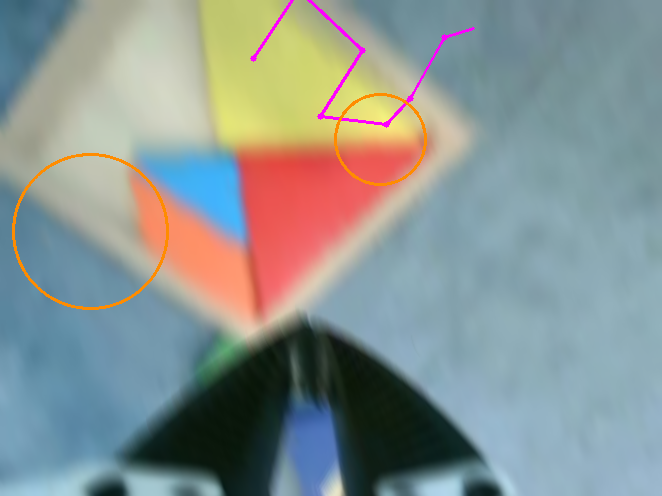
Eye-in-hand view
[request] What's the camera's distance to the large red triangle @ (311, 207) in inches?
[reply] 6.4 inches
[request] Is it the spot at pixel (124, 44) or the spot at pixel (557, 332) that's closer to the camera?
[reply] The spot at pixel (124, 44)
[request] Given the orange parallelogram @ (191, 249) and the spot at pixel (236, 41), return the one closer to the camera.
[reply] The spot at pixel (236, 41)
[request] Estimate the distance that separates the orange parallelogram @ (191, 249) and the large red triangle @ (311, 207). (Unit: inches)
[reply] 1.8 inches
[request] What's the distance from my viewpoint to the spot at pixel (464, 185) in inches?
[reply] 6.7 inches
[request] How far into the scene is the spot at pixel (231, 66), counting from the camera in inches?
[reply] 5.8 inches
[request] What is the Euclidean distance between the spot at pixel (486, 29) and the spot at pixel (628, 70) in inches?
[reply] 2.0 inches
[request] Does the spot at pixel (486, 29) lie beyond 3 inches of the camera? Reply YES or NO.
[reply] YES
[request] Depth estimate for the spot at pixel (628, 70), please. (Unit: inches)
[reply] 6.2 inches
